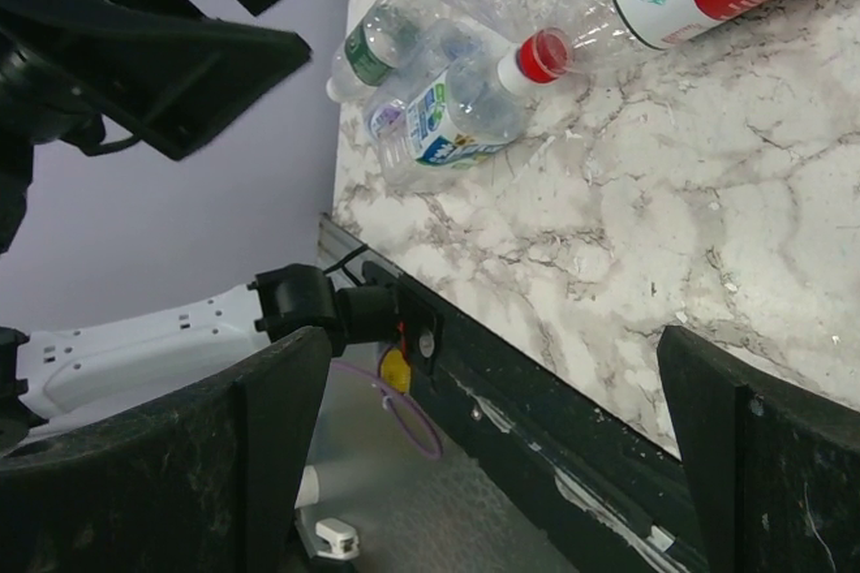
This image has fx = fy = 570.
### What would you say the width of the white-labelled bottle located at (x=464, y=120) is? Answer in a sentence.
For the white-labelled bottle located at (x=464, y=120), the width is 2.9in.

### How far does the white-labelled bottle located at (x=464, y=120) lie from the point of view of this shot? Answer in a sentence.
Along the camera's viewing axis, the white-labelled bottle located at (x=464, y=120) is 16.4in out.

